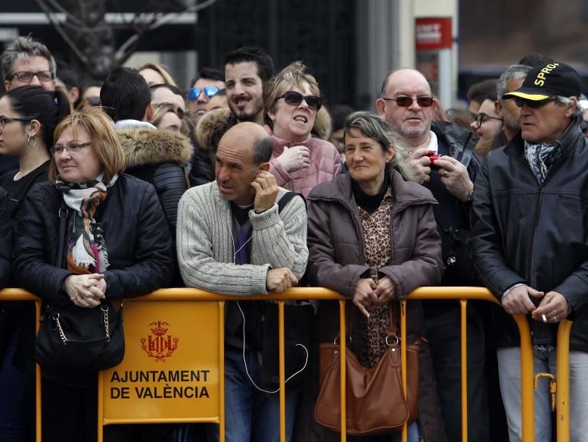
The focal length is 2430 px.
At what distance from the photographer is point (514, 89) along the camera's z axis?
12952 millimetres

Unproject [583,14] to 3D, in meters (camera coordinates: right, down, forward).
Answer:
(3.75, -2.67, 31.47)

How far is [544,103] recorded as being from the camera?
11467 millimetres

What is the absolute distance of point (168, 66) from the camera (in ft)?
98.3

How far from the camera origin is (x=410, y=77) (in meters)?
13.3

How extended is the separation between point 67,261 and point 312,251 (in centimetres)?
122

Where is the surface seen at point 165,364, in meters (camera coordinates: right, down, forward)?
(-0.61, 0.68, 11.59)

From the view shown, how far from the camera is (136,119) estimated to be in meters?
13.5

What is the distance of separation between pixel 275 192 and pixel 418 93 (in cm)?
198

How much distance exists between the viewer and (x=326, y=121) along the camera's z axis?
45.6ft

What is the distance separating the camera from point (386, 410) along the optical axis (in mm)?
11487

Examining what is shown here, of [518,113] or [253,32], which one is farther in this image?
[253,32]

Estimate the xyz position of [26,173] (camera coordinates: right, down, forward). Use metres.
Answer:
(-1.39, -0.24, 12.58)

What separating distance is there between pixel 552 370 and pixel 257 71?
3326 millimetres

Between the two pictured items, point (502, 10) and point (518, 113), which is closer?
point (518, 113)

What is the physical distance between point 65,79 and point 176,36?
8.51 meters

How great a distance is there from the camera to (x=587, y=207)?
11.2m

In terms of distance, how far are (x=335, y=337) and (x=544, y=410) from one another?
106 centimetres

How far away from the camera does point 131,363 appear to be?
1158 centimetres

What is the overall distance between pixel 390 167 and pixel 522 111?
2.73 ft
